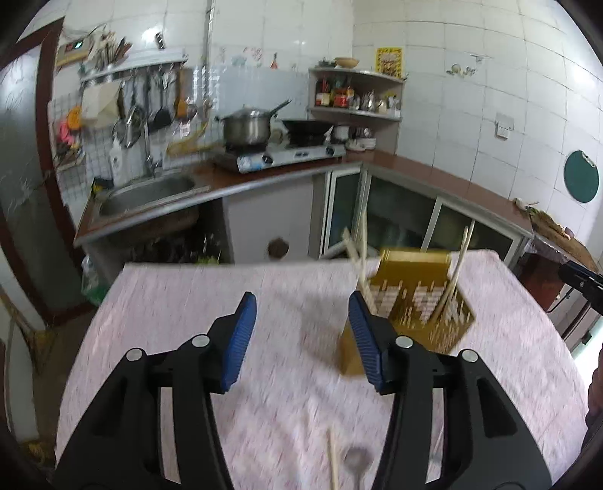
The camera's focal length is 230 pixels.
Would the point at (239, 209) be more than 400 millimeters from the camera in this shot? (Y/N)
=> Y
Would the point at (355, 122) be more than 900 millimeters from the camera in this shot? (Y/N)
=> Y
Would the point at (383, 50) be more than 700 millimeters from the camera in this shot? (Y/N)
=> Y
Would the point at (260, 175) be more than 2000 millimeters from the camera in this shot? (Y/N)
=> N
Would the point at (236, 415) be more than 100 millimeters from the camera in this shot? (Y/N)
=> Y
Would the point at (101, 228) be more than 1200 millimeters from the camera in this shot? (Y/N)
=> N
